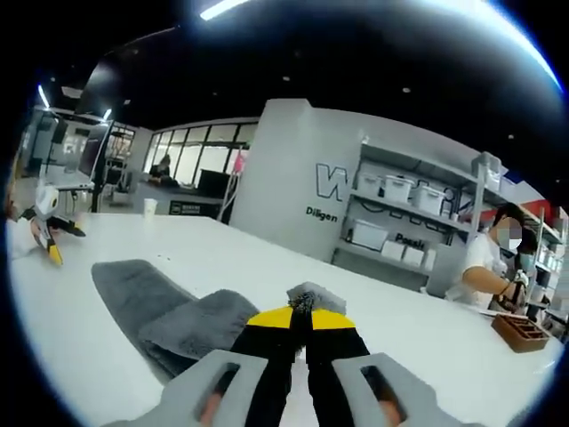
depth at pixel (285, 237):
106.9 in
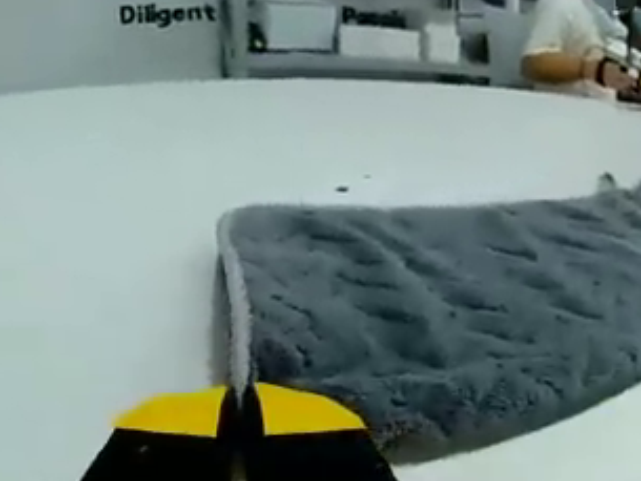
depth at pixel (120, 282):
7.7 in
